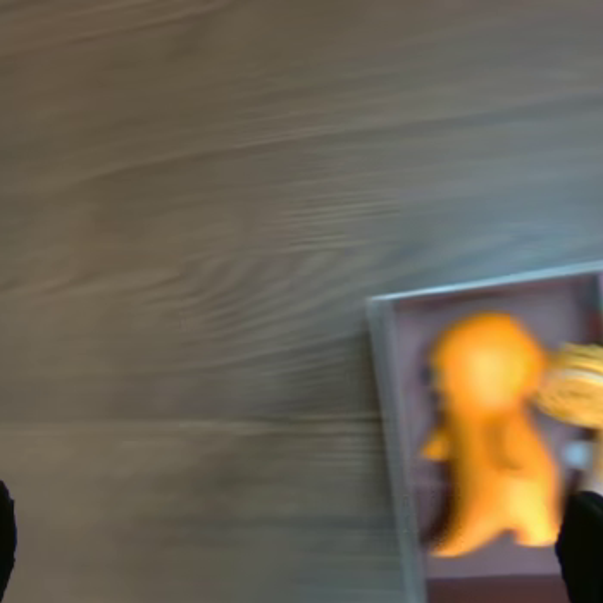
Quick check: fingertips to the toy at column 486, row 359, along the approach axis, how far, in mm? Roughly 214 millimetres.
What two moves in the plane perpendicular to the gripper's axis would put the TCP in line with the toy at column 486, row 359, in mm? It's 116 millimetres to the right and 98 millimetres down.
